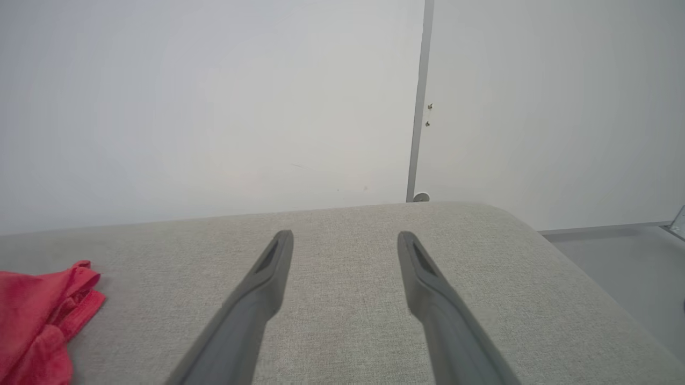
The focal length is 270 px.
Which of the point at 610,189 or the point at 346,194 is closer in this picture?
the point at 346,194

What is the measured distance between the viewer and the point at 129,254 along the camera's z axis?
1.133 feet

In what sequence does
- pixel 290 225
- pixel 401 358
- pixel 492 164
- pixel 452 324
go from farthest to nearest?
1. pixel 492 164
2. pixel 290 225
3. pixel 401 358
4. pixel 452 324

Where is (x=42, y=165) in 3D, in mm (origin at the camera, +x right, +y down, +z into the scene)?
(-609, -56, 513)

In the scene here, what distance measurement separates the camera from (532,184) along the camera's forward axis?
0.73m

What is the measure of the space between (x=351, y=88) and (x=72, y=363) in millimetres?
525

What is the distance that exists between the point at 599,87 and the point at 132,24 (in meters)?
1.00

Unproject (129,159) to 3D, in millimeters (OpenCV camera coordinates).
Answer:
(-431, -66, 530)

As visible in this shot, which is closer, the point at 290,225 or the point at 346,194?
the point at 290,225

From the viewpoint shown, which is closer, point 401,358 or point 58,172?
point 401,358

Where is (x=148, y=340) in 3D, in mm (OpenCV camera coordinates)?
(-174, 133, 233)

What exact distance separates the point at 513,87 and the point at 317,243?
58.3cm

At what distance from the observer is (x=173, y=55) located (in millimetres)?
459

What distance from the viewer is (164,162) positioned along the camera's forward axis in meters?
0.54

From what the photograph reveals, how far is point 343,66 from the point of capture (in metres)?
0.50

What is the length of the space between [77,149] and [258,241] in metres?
0.47

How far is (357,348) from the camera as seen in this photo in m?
0.23

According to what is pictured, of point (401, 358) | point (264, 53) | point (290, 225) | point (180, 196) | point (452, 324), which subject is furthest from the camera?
point (180, 196)

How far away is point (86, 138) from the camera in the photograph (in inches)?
19.76

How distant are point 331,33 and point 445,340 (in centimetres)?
52.0

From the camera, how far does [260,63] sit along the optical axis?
18.95 inches

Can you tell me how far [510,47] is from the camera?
564mm

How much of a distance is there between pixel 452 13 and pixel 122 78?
0.63 m
